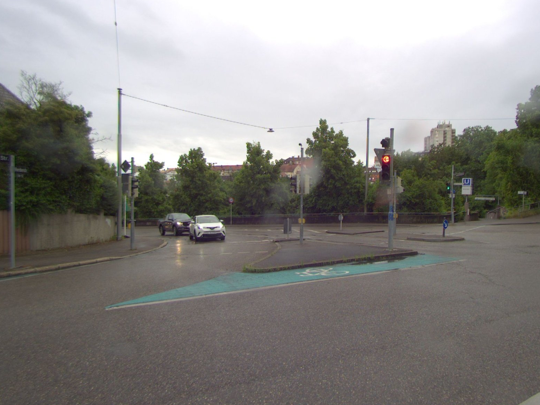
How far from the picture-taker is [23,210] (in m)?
13.5

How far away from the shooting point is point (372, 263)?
8996mm

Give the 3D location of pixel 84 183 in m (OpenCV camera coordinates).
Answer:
(-8.64, -0.83, 16.38)

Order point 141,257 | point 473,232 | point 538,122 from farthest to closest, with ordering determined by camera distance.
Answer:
1. point 538,122
2. point 473,232
3. point 141,257

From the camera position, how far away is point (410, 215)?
2870cm

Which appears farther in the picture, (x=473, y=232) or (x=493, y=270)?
(x=473, y=232)

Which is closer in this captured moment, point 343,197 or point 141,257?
point 141,257

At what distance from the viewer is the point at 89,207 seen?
17.8 m

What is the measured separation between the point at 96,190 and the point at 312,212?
23713mm

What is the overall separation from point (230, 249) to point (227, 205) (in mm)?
29352

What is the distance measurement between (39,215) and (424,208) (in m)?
27.0

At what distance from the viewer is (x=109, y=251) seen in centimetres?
1371

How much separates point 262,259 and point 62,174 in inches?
406

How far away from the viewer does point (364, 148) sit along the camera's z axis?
31.7 meters

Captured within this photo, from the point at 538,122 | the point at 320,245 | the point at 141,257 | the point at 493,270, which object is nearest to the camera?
the point at 493,270

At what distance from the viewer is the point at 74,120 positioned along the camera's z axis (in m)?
16.6

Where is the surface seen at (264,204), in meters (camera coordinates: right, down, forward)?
(-0.63, 0.19, 39.54)

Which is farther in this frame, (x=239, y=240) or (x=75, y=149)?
(x=239, y=240)

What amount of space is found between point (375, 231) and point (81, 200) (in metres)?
15.2

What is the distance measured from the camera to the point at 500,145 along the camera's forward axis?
3361 cm

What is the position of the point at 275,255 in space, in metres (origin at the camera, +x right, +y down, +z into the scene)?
(0.19, 1.52, 10.25)

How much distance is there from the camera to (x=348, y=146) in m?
34.5

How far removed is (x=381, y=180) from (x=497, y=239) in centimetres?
638
